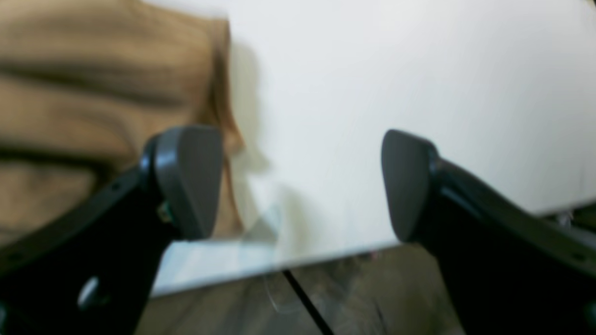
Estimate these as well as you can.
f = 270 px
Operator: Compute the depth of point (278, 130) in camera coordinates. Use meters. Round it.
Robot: Around 0.18 m.
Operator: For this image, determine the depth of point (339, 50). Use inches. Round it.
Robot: Around 7 in.
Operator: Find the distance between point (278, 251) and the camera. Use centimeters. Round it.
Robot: Around 20 cm.
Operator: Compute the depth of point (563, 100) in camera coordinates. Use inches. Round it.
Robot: Around 12 in.
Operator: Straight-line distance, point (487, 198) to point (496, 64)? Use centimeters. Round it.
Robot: Around 26 cm.
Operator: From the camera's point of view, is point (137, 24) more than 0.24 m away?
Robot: Nope.
